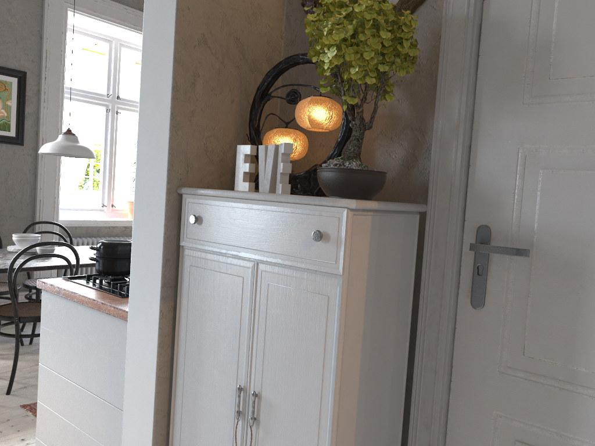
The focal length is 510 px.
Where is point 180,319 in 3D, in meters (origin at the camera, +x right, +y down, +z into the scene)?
(-0.43, 0.30, 1.58)

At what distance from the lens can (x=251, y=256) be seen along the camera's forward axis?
4.52ft

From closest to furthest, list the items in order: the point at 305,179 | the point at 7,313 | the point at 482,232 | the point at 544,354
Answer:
the point at 544,354
the point at 482,232
the point at 305,179
the point at 7,313

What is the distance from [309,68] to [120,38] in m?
4.24

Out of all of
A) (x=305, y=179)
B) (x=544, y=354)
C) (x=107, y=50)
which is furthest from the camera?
(x=107, y=50)

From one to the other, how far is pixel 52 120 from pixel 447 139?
13.5 ft

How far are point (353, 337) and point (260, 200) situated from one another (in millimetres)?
428

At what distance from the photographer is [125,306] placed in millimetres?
1825

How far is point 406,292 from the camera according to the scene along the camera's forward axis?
143 centimetres

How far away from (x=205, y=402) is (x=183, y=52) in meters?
1.04

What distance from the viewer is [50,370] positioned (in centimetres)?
214

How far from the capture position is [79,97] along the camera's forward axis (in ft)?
16.6

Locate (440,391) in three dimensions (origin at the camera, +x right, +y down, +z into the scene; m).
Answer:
(0.34, 0.47, 1.44)

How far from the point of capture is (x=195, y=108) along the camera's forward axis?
63.2 inches

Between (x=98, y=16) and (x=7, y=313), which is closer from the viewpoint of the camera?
(x=7, y=313)

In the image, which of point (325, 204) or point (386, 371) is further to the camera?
point (386, 371)

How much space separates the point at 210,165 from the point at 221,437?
83 centimetres

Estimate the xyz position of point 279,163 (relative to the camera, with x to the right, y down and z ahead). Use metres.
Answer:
(-0.11, -0.16, 1.42)

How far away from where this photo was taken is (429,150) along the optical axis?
1.52 meters

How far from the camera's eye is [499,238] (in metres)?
1.37

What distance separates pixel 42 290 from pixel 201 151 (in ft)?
3.59

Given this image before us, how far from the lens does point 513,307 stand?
1348 mm

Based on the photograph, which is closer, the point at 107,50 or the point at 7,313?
the point at 7,313
